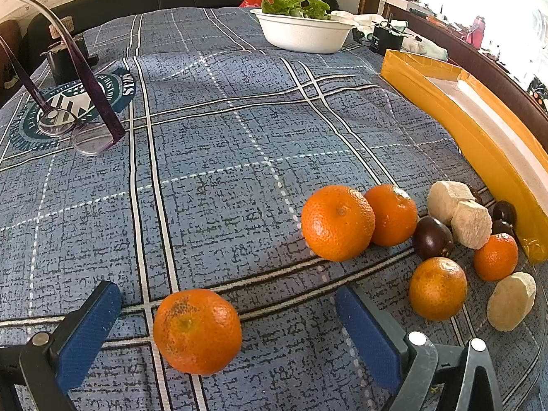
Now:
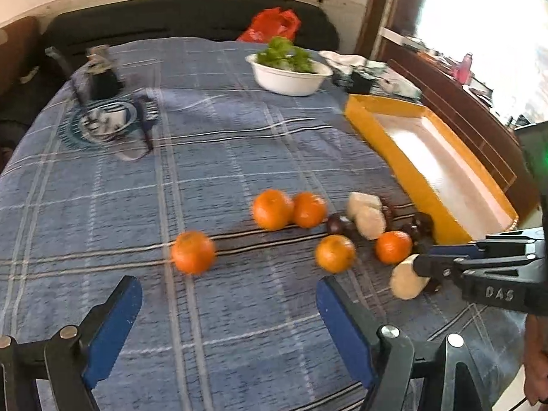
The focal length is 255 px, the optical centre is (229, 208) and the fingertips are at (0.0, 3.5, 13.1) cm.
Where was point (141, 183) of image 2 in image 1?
[104, 191]
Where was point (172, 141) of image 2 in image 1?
[155, 119]
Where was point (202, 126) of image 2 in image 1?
[198, 95]
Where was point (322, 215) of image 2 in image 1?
[412, 223]
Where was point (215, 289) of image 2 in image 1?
[242, 387]
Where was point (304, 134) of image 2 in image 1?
[346, 96]
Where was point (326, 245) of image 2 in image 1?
[430, 280]
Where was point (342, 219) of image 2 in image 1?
[440, 228]
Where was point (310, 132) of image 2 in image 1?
[353, 93]
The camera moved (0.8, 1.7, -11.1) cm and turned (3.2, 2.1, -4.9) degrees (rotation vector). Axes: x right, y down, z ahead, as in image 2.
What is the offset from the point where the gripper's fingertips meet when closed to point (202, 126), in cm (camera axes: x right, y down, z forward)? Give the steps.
In image 1: (198, 95)
Lens distortion: too large to triangulate
Depth ≈ 33.3 cm
Right of the camera ≈ -3.6 cm
Down from the camera ≈ -11.2 cm
Offset = (right, down, depth) − fingertips = (-3.6, -11.2, 33.3) − (0.0, 3.5, 13.1) = (-3.6, -14.7, 20.2) cm
Is that point where the fingertips would close? no
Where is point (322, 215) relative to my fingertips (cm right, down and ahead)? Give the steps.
In image 1: (412, 223)
Lens distortion: too large to triangulate
Depth ≈ 23.0 cm
Right of the camera ≈ 8.8 cm
Down from the camera ≈ 0.6 cm
Offset = (right, down, depth) − fingertips = (8.8, 0.6, 23.0) − (0.0, 3.5, 13.1) = (8.8, -2.9, 9.9) cm
Is that point where the fingertips would close? no
